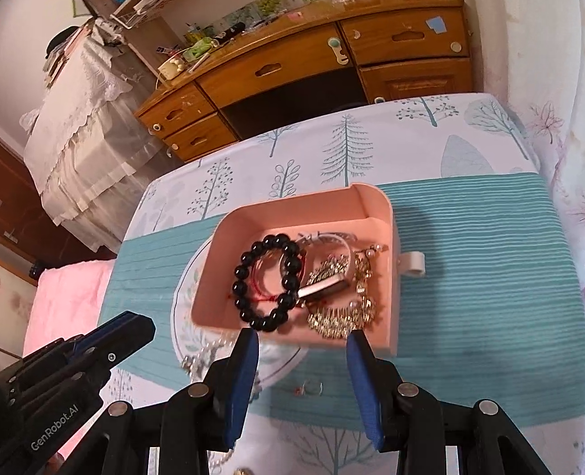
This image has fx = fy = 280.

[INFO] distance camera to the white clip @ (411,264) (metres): 0.19
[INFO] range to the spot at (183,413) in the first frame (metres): 0.06
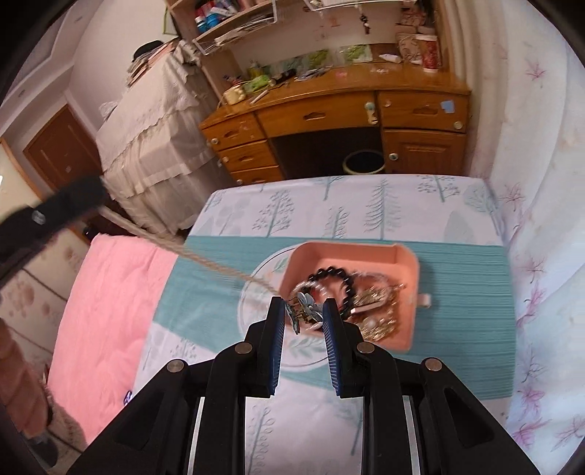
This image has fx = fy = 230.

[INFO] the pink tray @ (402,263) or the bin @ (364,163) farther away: bin
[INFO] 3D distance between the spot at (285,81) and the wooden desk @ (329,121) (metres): 0.41
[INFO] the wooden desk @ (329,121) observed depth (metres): 0.76
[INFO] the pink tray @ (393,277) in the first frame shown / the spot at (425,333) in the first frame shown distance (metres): 0.06
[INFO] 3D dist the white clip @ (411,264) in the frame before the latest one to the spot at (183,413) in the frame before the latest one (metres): 0.17
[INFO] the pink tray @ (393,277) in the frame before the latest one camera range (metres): 0.18
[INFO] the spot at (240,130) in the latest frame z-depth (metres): 0.90
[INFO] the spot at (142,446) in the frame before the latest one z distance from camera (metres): 0.05
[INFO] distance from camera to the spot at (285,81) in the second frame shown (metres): 0.88
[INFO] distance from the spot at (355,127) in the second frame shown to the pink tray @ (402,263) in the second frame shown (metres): 0.67
